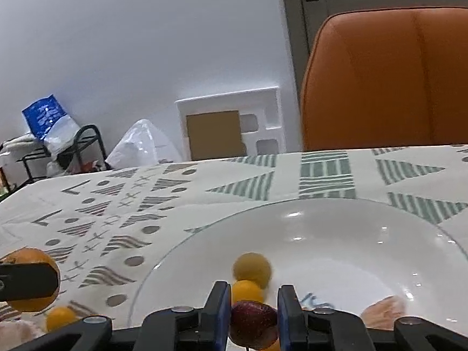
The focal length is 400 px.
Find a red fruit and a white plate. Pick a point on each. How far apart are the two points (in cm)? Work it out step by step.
Red fruit: at (252, 320), depth ≈ 11.9 cm
White plate: at (346, 254), depth ≈ 28.5 cm
Gap across the image ≈ 6.6 cm
Depth gap = 28.5 − 11.9 = 16.6 cm
Total distance = √(gap across the image² + depth gap²) = √(6.6² + 16.6²) = 17.9 cm
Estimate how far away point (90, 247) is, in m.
0.374
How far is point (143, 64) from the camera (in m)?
1.726
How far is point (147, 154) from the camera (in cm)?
166.3
